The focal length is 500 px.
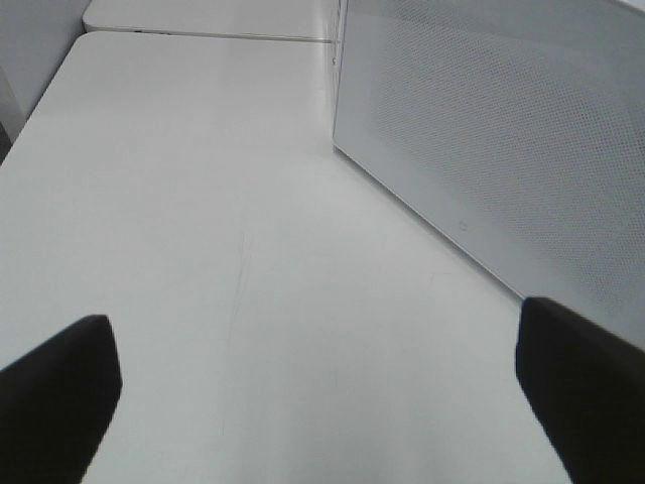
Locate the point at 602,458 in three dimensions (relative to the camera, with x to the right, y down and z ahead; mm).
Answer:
(51, 43, 91)

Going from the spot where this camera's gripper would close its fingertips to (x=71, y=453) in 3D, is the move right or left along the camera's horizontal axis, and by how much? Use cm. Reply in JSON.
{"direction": "left", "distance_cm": 4.9}

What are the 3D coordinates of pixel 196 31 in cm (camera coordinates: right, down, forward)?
(-18.0, -27.2, 72.4)

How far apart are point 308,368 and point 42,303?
8.88 inches

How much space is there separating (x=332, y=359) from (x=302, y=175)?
0.692 feet

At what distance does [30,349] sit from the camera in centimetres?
38.4

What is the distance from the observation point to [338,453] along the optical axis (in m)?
0.340

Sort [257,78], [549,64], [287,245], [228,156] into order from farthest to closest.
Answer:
[257,78], [228,156], [287,245], [549,64]

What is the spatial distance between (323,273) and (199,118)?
0.870ft

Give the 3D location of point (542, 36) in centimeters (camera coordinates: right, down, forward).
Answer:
(14.1, -11.6, 31.9)

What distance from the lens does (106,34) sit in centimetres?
71.0

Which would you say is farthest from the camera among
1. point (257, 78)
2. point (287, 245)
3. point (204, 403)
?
point (257, 78)

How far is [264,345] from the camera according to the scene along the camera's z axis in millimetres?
392

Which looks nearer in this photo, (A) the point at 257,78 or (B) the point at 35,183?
(B) the point at 35,183

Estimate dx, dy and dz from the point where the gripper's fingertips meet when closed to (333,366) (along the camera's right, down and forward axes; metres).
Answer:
(0.010, 0.081, 0.262)

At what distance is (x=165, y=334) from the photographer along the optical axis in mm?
396

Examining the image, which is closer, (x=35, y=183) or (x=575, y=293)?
(x=575, y=293)

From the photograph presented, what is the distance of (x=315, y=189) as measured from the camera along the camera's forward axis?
0.515m

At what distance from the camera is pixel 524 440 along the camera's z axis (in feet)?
1.156

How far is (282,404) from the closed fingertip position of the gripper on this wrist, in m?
0.263

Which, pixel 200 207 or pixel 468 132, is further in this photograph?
pixel 200 207

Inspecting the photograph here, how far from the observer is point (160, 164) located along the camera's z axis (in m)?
0.531

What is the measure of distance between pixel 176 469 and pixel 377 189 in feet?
1.024

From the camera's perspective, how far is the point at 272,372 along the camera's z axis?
37.8cm

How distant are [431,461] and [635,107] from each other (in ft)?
0.847

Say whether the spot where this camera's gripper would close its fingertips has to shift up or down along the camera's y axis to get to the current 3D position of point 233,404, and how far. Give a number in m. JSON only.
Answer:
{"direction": "down", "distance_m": 0.101}

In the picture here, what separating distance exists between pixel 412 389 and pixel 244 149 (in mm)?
312
